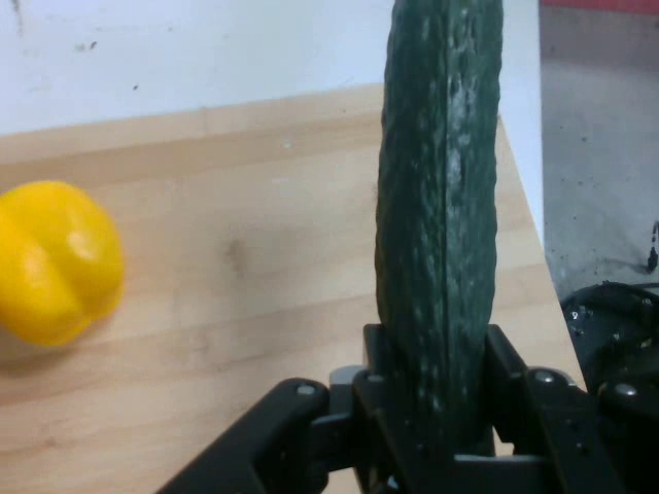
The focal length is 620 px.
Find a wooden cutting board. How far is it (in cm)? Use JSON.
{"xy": [257, 278], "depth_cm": 37.0}
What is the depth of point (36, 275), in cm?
29.5
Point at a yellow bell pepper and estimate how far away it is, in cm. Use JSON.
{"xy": [54, 263], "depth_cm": 30.0}
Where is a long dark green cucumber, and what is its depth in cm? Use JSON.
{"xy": [441, 207], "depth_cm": 15.4}
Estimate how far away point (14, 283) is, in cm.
29.0
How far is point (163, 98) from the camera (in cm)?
40.4
